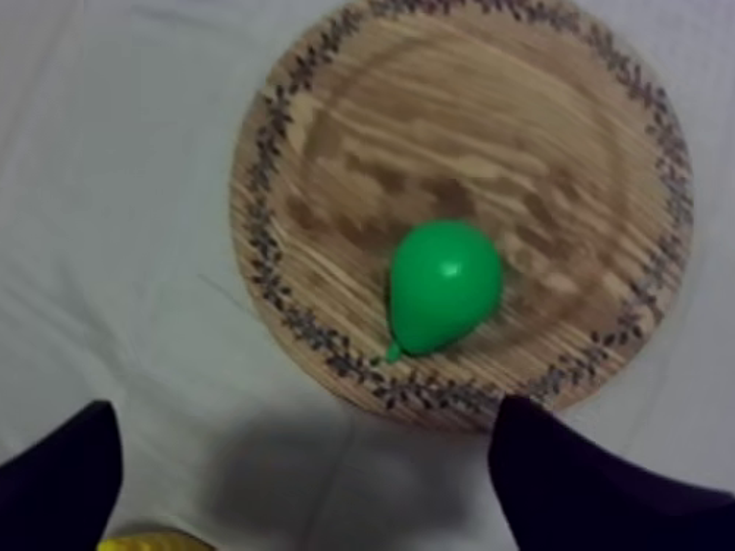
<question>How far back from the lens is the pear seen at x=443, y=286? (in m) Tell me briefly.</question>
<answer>From where the picture was taken, the pear seen at x=443, y=286 is about 0.330 m away.</answer>
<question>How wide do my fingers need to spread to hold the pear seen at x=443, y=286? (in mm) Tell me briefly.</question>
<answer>The pear seen at x=443, y=286 is approximately 73 mm in width.</answer>
